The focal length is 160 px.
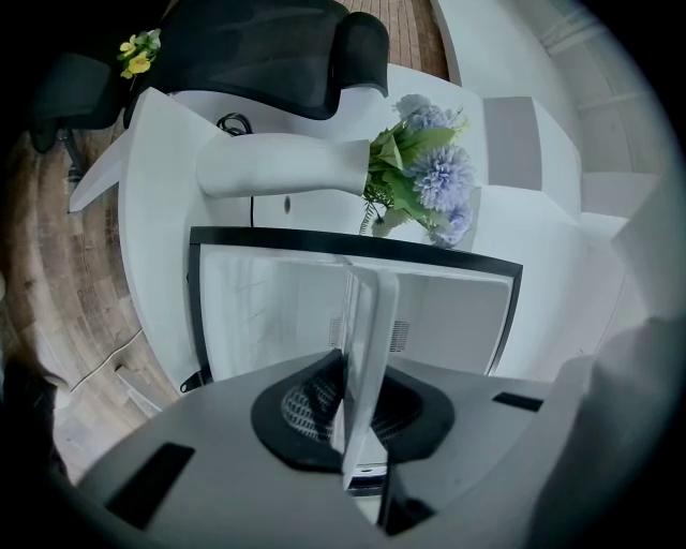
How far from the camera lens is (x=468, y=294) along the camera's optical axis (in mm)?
240

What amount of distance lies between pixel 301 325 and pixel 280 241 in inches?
11.28

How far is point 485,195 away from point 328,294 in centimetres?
68.3

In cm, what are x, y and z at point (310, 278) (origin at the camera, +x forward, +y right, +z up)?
(37.8, -8.1, -1.2)

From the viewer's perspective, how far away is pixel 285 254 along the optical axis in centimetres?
15.9

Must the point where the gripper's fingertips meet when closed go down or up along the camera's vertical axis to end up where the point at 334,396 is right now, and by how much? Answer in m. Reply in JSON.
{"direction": "down", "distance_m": 0.028}

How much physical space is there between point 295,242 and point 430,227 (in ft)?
0.496

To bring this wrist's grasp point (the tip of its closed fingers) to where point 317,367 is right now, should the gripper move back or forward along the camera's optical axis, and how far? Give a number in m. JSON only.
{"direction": "back", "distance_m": 0.028}

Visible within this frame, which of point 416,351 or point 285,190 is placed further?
point 416,351

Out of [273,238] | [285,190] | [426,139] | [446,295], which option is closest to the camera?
[426,139]

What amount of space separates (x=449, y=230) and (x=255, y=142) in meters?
0.250

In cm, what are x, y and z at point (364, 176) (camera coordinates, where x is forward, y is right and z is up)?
(17.5, 2.5, 11.5)

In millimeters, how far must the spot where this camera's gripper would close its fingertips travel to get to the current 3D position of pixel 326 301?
277

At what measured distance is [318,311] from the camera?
38.5 cm

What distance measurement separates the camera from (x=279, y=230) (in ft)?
0.511

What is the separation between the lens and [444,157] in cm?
9.8

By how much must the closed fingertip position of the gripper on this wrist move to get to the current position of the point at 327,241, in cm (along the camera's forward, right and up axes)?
(4.8, -2.5, 8.5)

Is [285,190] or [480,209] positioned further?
[480,209]

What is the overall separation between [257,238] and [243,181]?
0.097 m

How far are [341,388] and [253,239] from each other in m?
0.159

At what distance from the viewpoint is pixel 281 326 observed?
382 millimetres

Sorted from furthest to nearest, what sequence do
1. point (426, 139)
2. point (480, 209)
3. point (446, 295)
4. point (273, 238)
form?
point (480, 209) > point (446, 295) > point (273, 238) > point (426, 139)

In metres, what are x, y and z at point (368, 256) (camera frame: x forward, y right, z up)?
(0.160, 0.024, 0.016)

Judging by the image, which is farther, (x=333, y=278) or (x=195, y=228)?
(x=333, y=278)

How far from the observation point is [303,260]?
162 mm

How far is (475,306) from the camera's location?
223 millimetres

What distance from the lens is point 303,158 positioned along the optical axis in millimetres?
167
